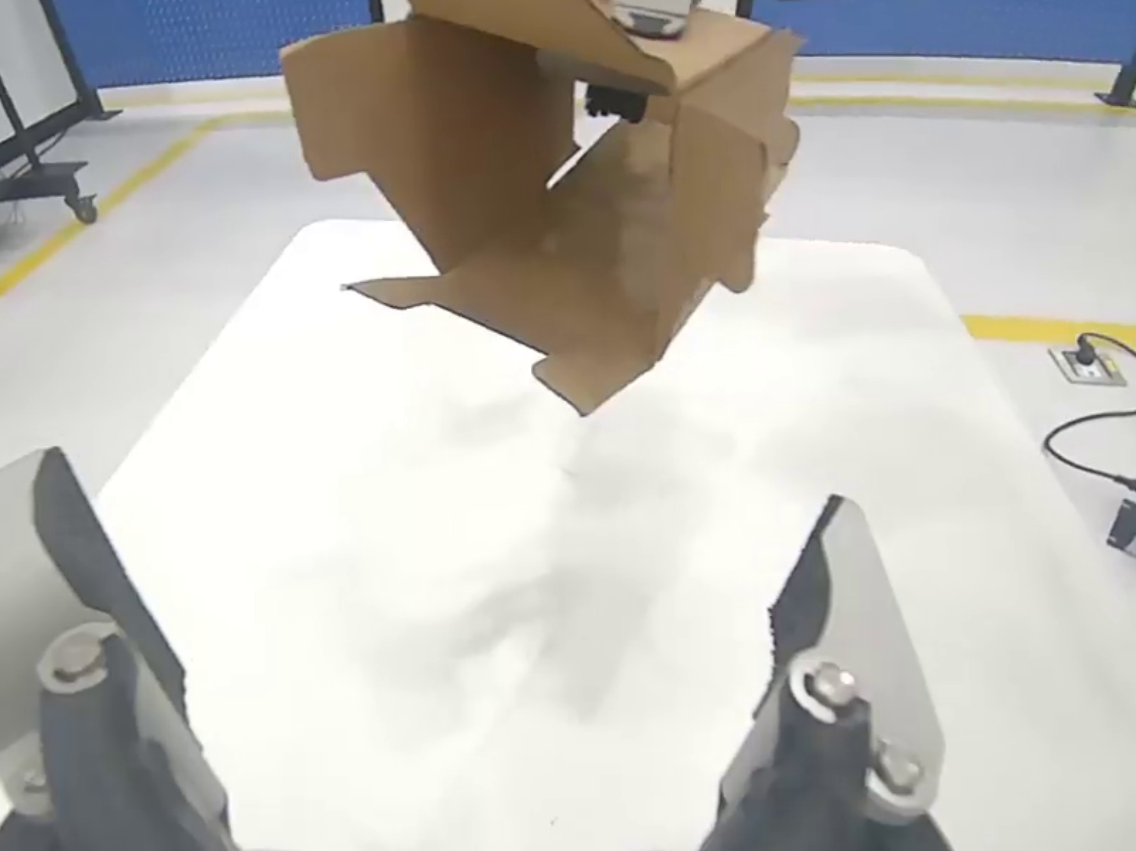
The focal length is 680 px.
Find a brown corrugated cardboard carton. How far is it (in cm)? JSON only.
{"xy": [455, 112], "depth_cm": 20.7}
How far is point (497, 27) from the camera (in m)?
0.161
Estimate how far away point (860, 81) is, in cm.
264.8
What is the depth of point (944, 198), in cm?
196.7
